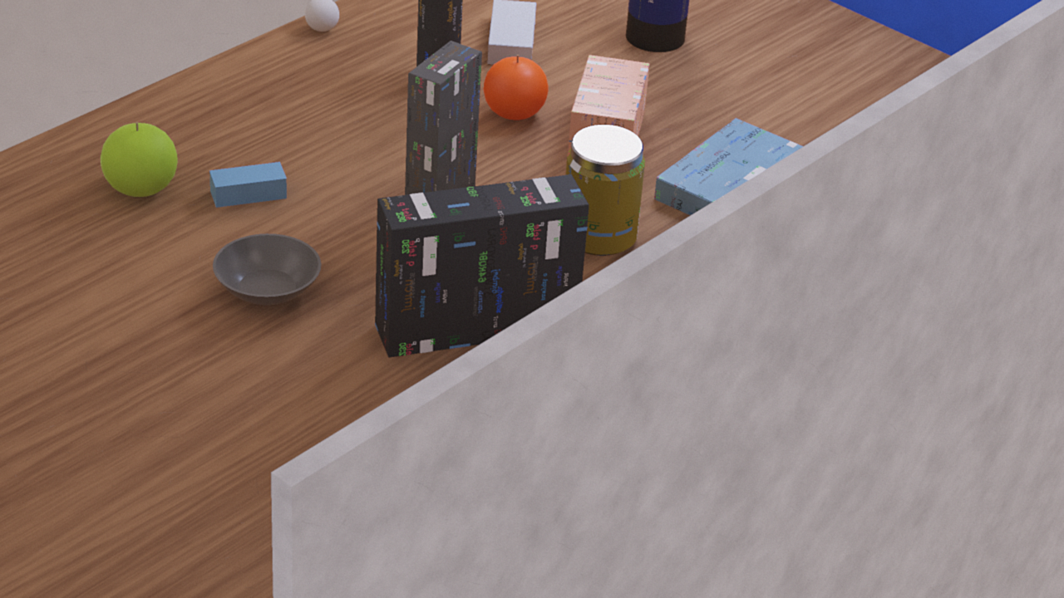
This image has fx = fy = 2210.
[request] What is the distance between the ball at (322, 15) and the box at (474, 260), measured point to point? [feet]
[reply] Around 2.1ft
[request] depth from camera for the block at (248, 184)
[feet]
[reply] Around 8.1ft
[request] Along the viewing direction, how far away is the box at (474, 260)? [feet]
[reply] Around 7.3ft
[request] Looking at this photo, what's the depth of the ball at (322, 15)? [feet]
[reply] Around 9.0ft
